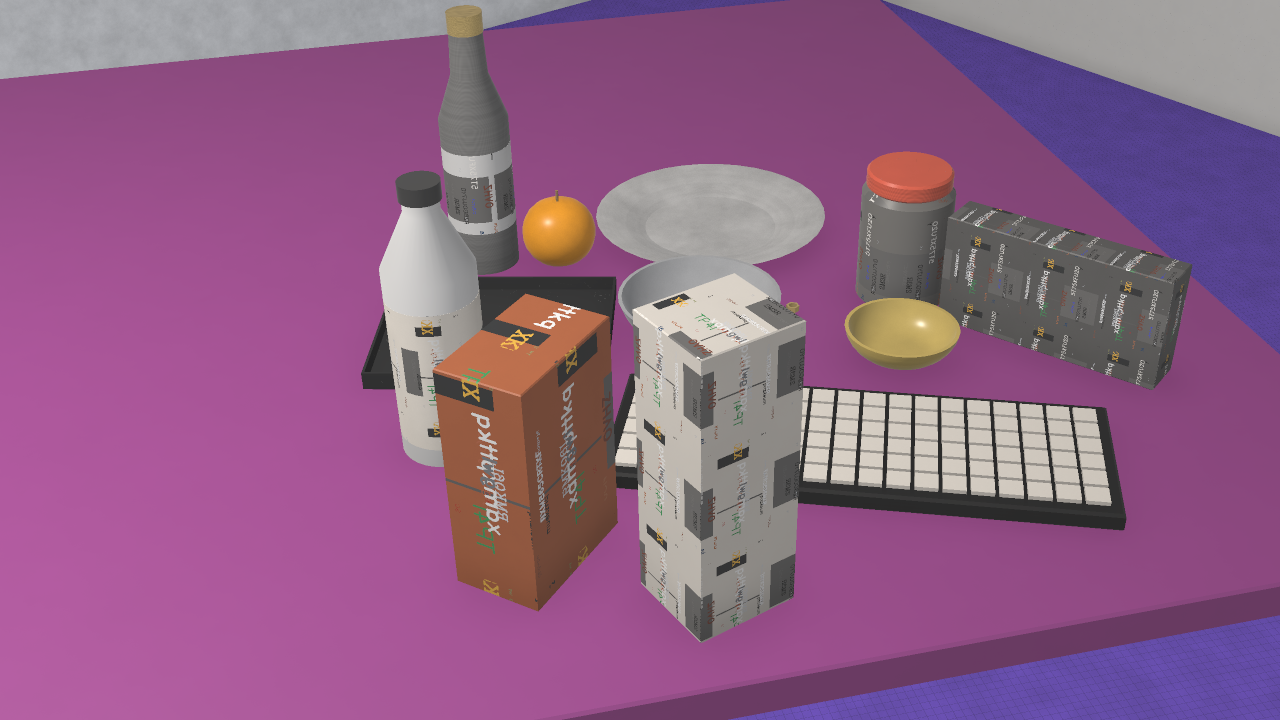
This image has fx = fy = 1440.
Query: Checking: how far is the bottle located at column 477, row 148 from my camera right now? Reply in plain English.
Result: It's about 121.9 cm away.
Query: Taking 40 cm as the threshold, is the spot at column 695, row 616 beyond it from the camera? (yes/no)
Result: Yes
Query: Give an estimate of the distance between the spot at column 754, row 328 and the bottle located at column 477, row 148. Reply in plain English.
Result: I'd say 49.1 cm.
Query: Say the depth of the bowl located at column 902, row 332. Reply in plain English.
Result: Depth: 117.7 cm.
Query: What's the distance to the spot at column 321, row 397 from the camera position? Reply in plain English.
Result: It's roughly 112.6 cm from the lens.
